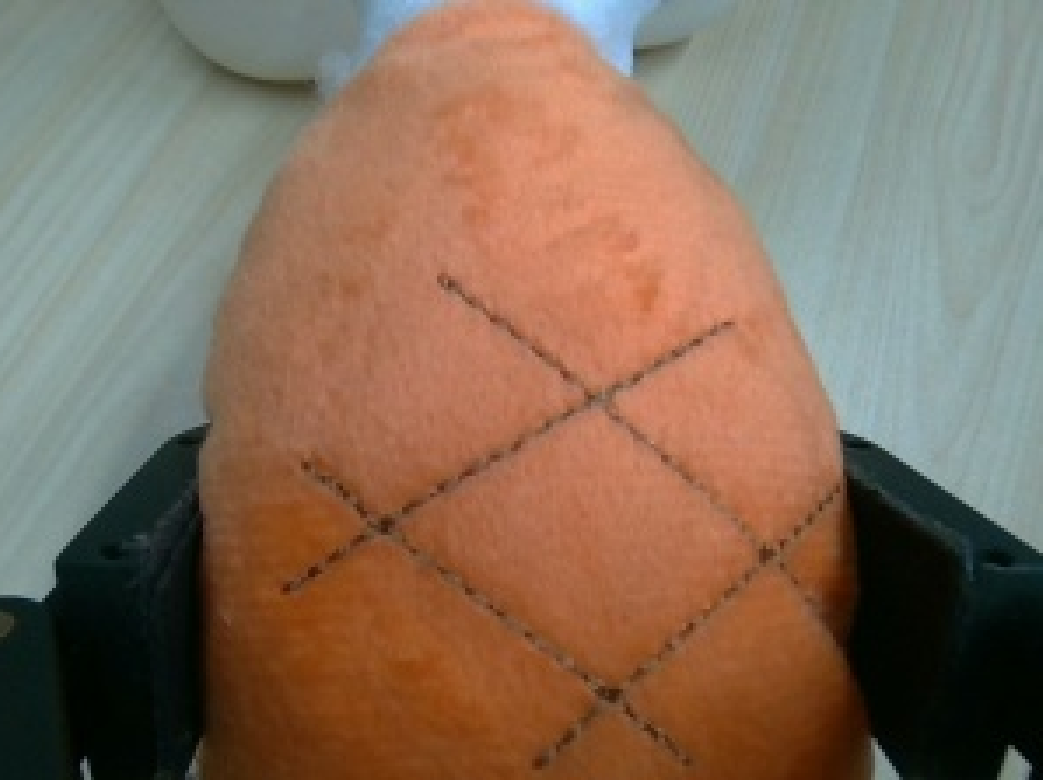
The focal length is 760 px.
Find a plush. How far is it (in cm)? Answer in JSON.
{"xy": [530, 575], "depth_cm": 6.4}
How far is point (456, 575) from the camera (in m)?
0.065
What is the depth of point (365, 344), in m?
0.068
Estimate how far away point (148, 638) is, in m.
0.067
